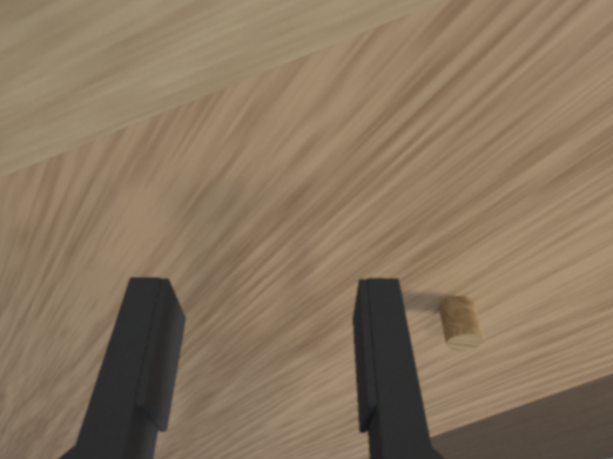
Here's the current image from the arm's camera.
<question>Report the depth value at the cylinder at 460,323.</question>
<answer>11.5 inches</answer>
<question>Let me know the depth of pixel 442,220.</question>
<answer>9.7 inches</answer>
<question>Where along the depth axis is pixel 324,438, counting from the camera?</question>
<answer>21.0 inches</answer>
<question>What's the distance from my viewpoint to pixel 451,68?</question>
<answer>7.1 inches</answer>
